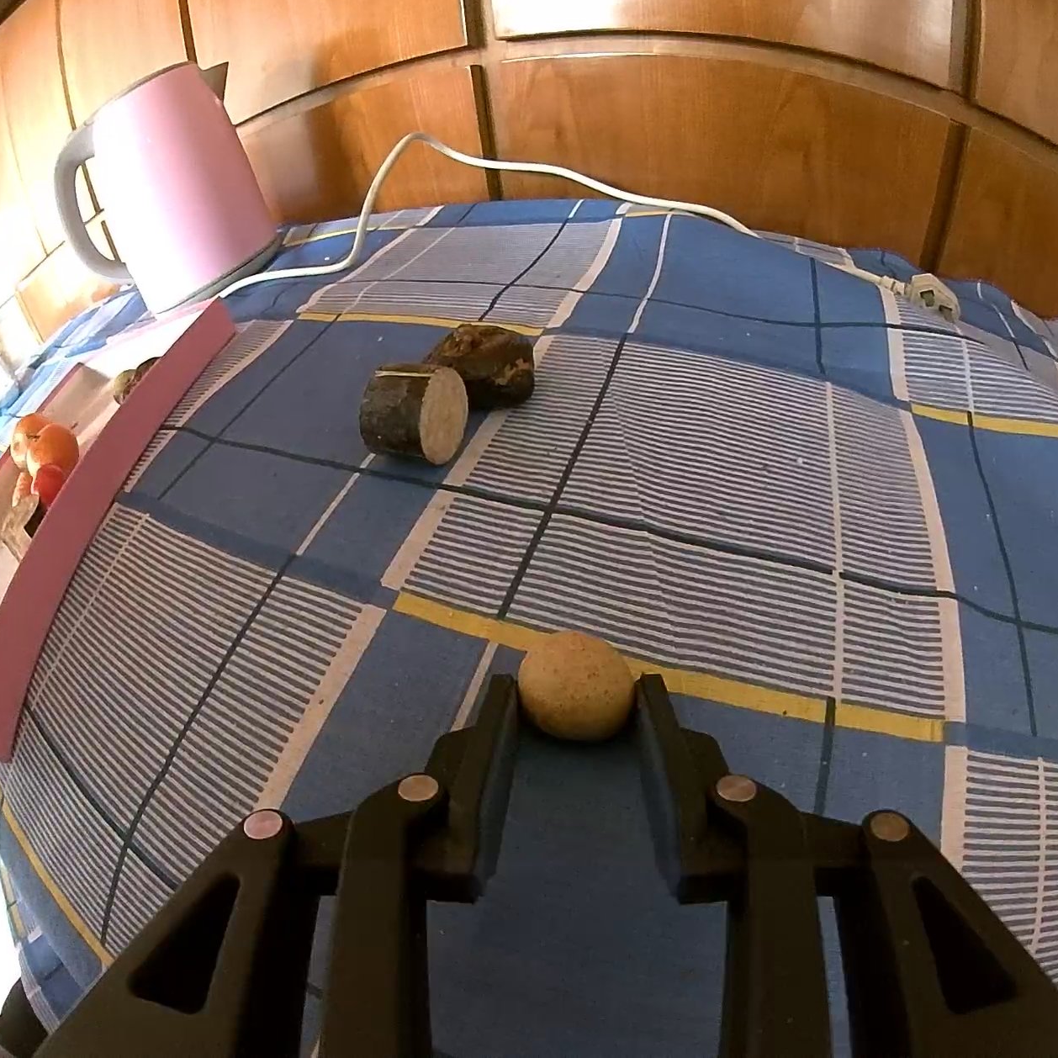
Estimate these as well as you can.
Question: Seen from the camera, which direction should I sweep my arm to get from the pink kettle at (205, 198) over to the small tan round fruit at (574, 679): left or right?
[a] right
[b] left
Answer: [a]

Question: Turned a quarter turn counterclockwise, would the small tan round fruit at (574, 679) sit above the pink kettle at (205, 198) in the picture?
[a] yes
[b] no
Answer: [a]

